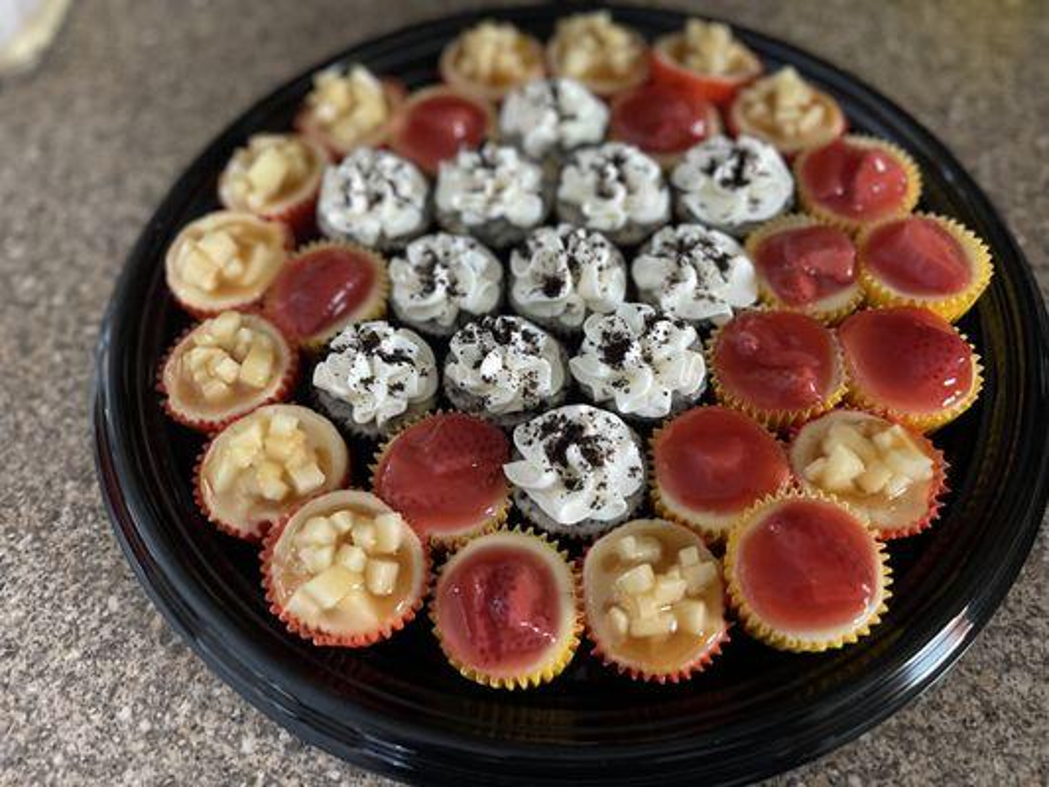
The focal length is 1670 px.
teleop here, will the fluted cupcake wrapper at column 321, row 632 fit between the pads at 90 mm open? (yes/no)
Yes
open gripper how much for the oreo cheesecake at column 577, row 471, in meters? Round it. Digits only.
0.06
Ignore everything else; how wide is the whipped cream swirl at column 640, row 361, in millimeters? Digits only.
58
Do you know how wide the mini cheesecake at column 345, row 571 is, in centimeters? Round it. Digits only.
7
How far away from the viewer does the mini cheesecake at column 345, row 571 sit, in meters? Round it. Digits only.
0.70
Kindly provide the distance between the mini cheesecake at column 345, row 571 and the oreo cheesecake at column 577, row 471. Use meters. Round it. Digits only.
0.11
